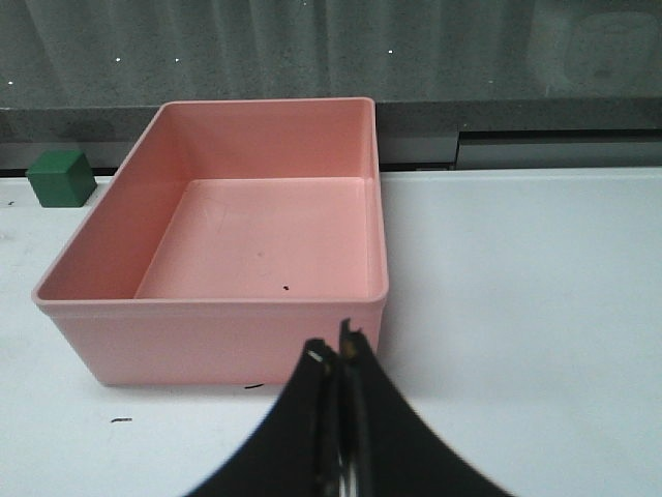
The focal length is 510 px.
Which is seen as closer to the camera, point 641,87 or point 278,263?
point 278,263

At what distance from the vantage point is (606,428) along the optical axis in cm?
36.6

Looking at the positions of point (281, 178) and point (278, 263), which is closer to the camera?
point (278, 263)

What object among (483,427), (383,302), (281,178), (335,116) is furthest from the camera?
(281,178)

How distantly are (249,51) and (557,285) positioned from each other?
0.512 metres

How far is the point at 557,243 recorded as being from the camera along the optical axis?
1.720 ft

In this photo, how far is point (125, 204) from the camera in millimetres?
472

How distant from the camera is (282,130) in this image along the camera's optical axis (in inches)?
23.45

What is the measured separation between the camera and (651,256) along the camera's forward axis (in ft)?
1.656

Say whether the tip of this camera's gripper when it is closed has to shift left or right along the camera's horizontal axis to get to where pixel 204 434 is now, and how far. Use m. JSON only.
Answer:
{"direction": "left", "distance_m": 0.093}

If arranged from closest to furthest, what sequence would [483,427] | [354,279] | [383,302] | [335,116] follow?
[383,302]
[483,427]
[354,279]
[335,116]

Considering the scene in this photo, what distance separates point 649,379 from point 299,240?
33.0cm

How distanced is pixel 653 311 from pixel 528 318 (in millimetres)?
109

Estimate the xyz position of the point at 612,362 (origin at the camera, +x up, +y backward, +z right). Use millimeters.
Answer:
(-101, -410, 227)

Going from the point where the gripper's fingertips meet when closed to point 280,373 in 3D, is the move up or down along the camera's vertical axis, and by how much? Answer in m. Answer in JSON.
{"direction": "down", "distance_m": 0.072}

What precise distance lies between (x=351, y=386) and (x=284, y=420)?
0.051 ft

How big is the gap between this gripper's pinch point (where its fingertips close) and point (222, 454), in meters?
0.284

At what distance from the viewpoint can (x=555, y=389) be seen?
39.2 cm

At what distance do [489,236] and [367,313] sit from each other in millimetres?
252

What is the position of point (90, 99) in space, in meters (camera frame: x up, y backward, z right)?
(0.164, -0.616, -0.284)

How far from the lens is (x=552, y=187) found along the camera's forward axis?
60.2cm

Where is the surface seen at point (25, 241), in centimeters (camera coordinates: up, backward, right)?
(-0.6, -56.0, -32.9)

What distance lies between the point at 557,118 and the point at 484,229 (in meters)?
0.165

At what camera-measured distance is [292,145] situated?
60.6 cm

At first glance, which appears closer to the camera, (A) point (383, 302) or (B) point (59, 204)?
(A) point (383, 302)

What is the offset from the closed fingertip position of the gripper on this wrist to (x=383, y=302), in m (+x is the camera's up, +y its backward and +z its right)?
(-0.012, -0.217, 0.033)

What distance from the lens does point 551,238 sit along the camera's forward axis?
53.2cm
